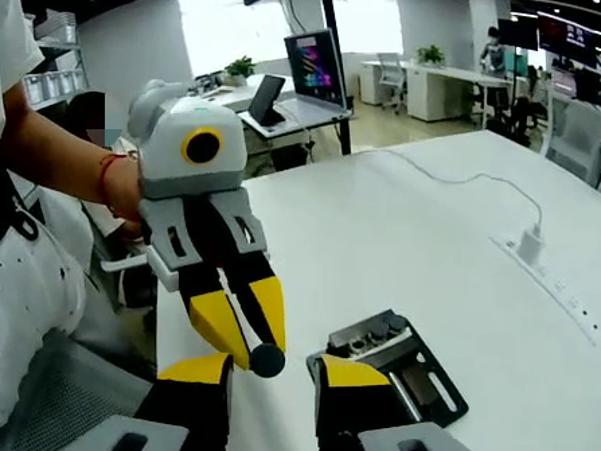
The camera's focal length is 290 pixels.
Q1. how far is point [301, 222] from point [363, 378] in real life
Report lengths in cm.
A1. 45.8

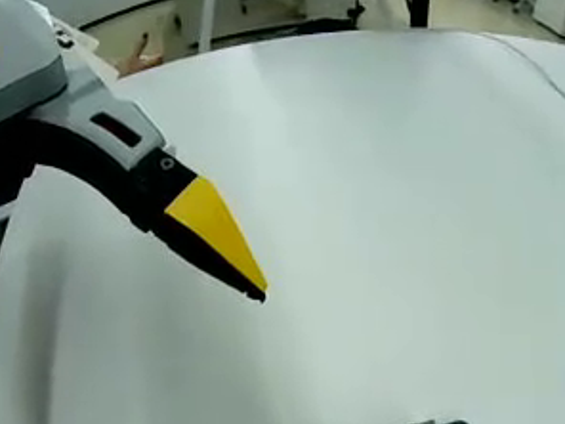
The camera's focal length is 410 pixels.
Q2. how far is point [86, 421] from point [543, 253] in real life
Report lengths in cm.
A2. 32.2

